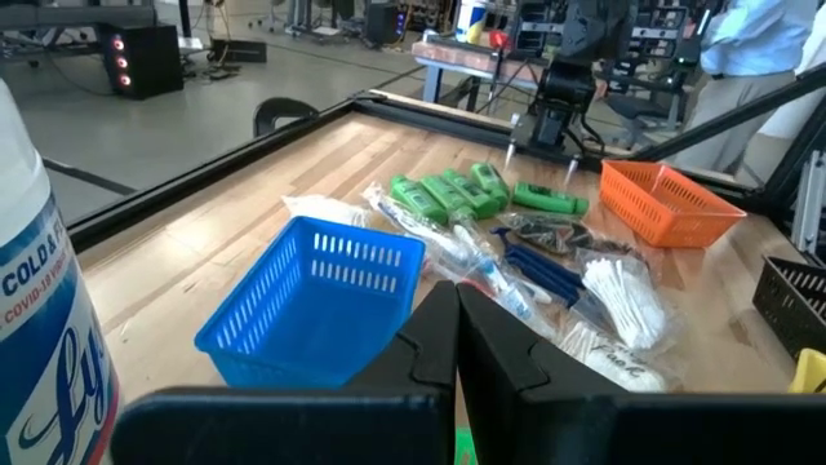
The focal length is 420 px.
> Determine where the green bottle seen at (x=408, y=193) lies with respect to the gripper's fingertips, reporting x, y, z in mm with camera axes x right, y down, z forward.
[-19, -70, 379]
